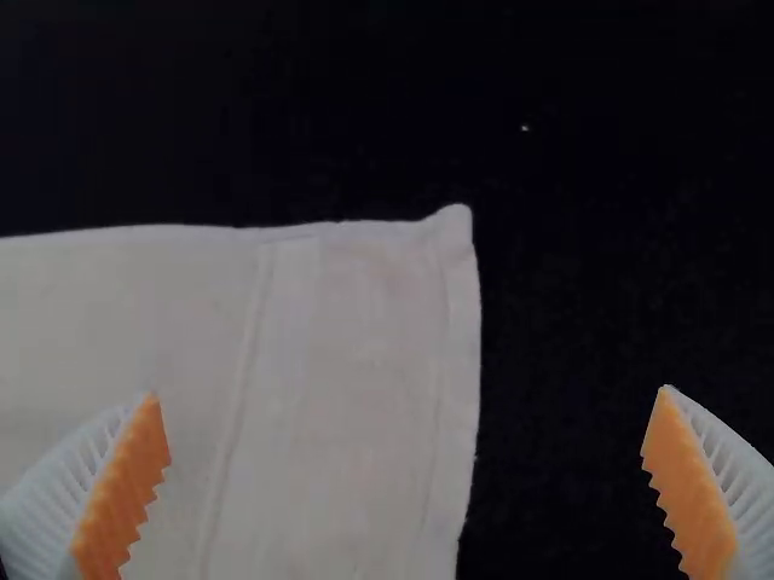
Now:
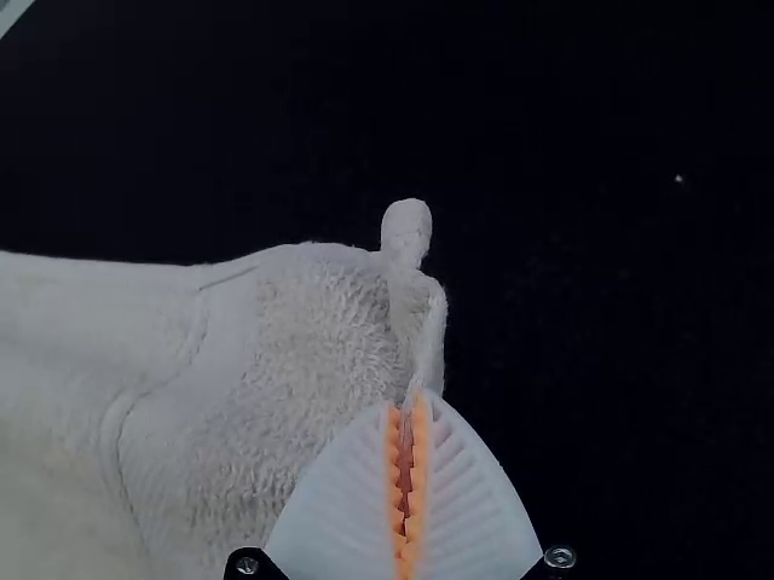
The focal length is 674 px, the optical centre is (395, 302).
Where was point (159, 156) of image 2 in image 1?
[56, 170]
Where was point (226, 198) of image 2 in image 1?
[123, 197]
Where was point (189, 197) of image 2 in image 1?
[88, 201]
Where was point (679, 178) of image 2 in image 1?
[526, 128]
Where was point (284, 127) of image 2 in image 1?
[168, 130]
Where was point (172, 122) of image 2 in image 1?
[64, 140]
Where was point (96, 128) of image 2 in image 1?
out of view
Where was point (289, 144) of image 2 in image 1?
[174, 144]
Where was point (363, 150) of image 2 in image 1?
[241, 140]
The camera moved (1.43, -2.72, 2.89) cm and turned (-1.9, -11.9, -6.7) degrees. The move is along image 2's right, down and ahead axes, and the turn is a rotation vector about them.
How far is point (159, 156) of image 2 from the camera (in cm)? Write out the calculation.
Match in image 1: (56, 170)
Lens distortion: too large to triangulate
Estimated depth ≈ 33.3 cm
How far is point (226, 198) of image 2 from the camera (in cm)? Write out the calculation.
Match in image 1: (123, 197)
Lens distortion: too large to triangulate
Estimated depth ≈ 29.5 cm
